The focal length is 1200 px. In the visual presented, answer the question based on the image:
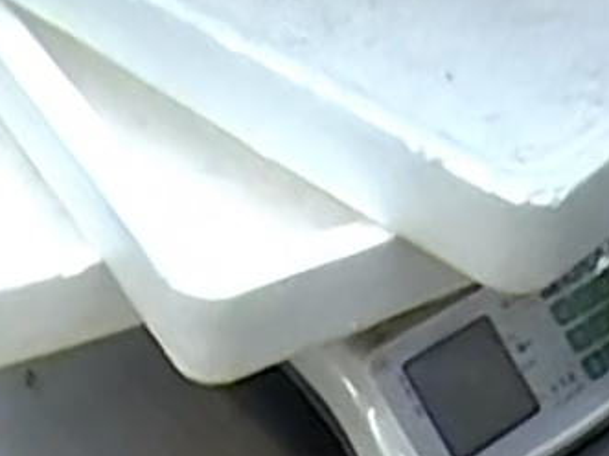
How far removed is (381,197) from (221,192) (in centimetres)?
11.5

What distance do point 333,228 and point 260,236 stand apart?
4.7 cm

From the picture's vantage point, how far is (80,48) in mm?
557

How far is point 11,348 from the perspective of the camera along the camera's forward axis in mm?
501

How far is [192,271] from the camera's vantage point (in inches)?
21.32

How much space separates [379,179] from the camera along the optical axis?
43.2 cm

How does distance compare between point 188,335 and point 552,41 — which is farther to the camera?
point 552,41

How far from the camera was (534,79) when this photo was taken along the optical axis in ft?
1.645

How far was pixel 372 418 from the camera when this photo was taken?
565 millimetres

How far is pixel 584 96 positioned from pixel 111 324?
21.7 centimetres

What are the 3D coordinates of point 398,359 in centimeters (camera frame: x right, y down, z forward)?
(4.6, 6.4, 59.2)

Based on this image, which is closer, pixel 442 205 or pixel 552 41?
pixel 442 205

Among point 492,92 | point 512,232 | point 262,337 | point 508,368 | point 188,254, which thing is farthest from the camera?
point 508,368

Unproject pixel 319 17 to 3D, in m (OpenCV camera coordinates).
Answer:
(0.007, -0.097, 0.549)

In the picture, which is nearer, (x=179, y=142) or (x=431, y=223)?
(x=431, y=223)

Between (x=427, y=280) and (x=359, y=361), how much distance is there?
0.484 feet

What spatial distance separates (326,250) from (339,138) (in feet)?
0.197

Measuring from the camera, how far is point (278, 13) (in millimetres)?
552

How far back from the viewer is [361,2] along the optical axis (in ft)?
1.833

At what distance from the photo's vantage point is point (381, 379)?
0.563 meters

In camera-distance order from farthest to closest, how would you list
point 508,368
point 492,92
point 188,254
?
point 508,368 → point 188,254 → point 492,92

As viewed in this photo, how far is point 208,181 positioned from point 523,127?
14.7 centimetres

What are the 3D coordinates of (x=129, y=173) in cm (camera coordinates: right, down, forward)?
(-8.2, -2.6, 56.7)
